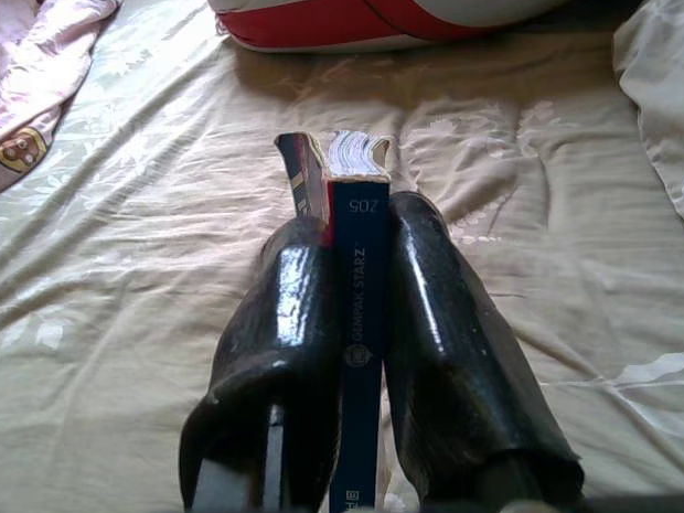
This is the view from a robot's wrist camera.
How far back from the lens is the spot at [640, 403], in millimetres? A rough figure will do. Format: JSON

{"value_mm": 282}

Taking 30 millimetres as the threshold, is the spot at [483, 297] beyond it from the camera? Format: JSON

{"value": true}

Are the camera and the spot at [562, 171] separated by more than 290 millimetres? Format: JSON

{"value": true}

